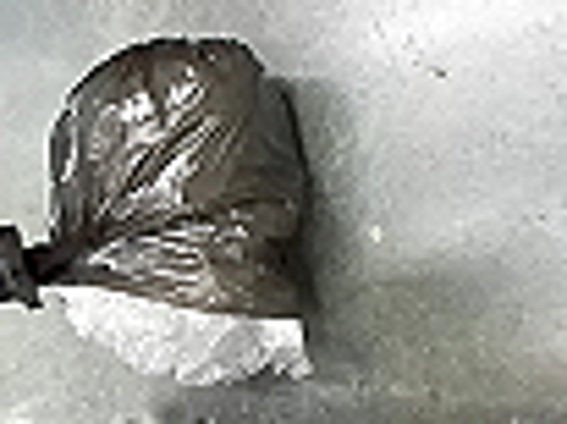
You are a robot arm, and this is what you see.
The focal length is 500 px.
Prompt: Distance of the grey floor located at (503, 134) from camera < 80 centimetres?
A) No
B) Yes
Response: B) Yes

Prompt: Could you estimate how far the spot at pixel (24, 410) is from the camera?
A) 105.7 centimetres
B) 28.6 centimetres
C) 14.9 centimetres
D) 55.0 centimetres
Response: A) 105.7 centimetres

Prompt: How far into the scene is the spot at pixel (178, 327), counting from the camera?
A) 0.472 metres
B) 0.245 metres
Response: A) 0.472 metres

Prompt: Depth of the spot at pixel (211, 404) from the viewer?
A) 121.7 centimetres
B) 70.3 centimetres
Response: B) 70.3 centimetres

